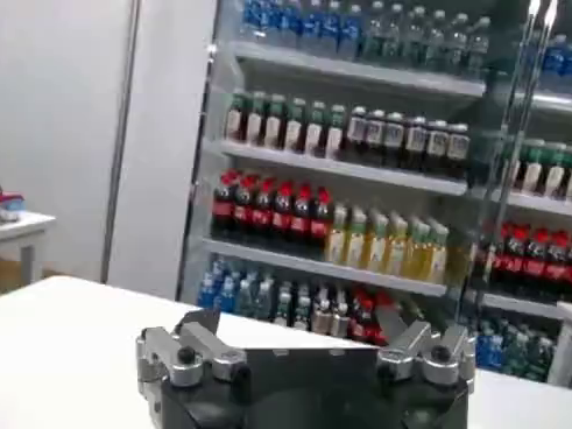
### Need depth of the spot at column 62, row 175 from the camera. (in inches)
79.6 inches

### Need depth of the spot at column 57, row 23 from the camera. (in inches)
76.9 inches

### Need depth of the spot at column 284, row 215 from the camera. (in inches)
54.0 inches

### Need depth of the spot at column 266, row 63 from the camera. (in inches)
56.0 inches

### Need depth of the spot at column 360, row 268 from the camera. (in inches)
54.0 inches

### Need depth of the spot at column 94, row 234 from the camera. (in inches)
80.1 inches

